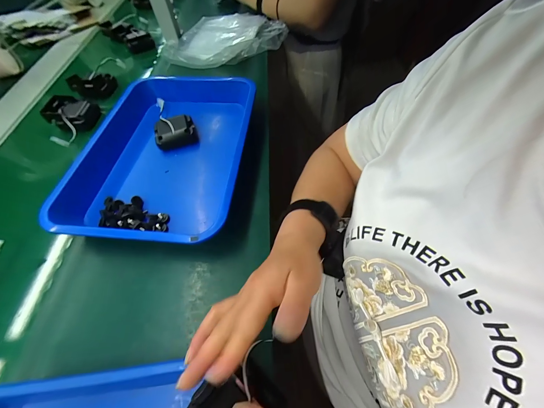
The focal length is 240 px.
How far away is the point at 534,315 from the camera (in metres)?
0.135

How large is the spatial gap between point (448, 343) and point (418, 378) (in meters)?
0.036

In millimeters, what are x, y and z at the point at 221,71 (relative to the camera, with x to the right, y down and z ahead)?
(-132, -343, 611)

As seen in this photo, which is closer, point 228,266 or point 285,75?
point 228,266

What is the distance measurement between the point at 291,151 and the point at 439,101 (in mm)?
1033

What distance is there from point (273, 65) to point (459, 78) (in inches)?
25.41

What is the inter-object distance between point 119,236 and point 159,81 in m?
0.344

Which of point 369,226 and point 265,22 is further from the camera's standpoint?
point 265,22

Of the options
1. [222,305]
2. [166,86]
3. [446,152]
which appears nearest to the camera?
[446,152]

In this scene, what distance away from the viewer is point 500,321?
0.149 metres

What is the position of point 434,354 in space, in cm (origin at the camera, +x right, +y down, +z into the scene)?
(12.0, 11.2, 17.5)

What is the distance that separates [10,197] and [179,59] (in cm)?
63.8

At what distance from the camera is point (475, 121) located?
0.178 m

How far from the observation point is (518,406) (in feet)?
0.435

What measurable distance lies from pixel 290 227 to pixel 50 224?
0.321m

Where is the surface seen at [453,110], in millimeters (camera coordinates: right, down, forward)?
(147, -75, 190)

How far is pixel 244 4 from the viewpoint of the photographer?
0.790 m

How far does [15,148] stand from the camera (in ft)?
2.108

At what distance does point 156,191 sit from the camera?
39.6cm

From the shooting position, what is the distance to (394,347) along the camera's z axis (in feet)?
0.649

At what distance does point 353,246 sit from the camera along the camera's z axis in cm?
24.5

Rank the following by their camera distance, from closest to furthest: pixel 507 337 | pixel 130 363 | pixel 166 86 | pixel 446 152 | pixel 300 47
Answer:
pixel 507 337
pixel 446 152
pixel 130 363
pixel 166 86
pixel 300 47

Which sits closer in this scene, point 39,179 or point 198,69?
point 198,69
